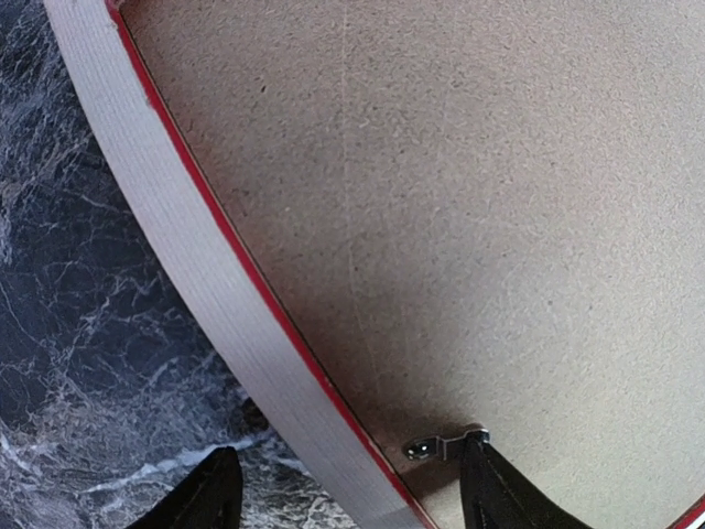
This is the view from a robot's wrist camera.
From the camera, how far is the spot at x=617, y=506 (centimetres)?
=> 10.5 cm
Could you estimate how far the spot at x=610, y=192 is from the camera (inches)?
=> 3.2 in
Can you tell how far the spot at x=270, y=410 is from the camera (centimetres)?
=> 8.0 cm
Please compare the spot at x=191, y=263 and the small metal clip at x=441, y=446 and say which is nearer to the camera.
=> the spot at x=191, y=263
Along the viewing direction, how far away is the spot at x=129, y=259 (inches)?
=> 3.6 in
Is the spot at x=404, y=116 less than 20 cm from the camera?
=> yep
